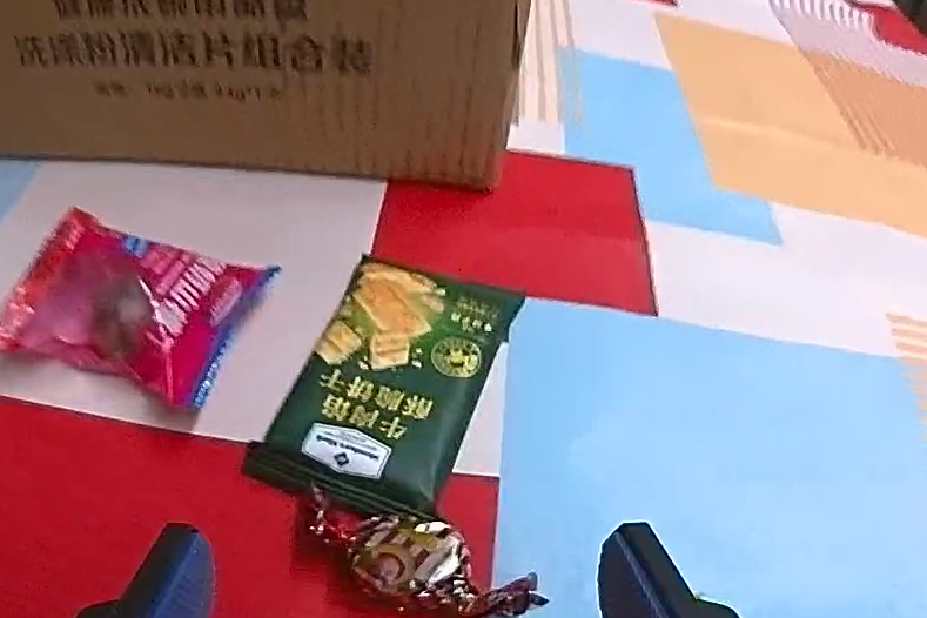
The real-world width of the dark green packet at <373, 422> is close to 0.046 m.
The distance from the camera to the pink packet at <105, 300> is 0.191 m.
